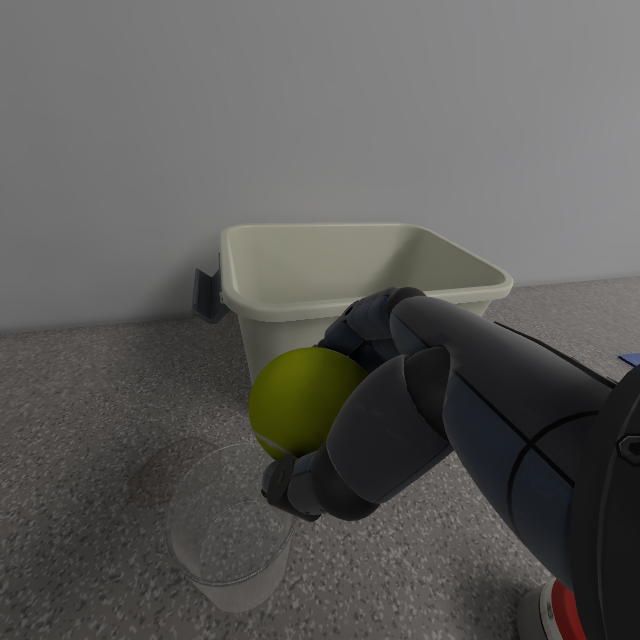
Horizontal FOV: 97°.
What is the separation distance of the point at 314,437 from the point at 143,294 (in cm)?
43.8

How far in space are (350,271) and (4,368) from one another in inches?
18.65

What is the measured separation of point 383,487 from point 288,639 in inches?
8.50

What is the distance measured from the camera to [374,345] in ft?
0.492

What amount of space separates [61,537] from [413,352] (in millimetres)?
322

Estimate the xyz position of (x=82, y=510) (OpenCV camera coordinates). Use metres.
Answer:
(-0.204, 0.164, 0.244)

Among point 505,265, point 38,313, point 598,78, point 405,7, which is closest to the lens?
point 405,7

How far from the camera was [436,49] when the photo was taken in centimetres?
37.3

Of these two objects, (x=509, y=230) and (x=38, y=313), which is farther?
(x=509, y=230)

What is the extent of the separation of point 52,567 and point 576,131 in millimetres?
884

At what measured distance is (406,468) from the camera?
0.070 meters

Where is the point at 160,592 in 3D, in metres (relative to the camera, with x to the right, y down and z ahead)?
(-0.116, 0.199, 0.207)

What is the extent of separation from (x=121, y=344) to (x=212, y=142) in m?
0.308

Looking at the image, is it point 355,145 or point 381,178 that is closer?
point 355,145

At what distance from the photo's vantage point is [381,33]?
0.347m

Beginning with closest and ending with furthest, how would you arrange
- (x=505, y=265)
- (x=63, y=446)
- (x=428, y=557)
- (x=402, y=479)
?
(x=402, y=479), (x=428, y=557), (x=63, y=446), (x=505, y=265)

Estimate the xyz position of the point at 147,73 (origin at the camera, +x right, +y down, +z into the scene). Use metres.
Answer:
(-0.187, -0.268, 0.308)

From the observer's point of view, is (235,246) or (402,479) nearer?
(402,479)

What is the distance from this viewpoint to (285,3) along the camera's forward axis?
0.309 meters

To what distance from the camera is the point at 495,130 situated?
0.458 meters

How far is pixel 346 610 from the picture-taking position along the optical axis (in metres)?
0.207

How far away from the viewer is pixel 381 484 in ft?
0.237

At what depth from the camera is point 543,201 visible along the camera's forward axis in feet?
1.870
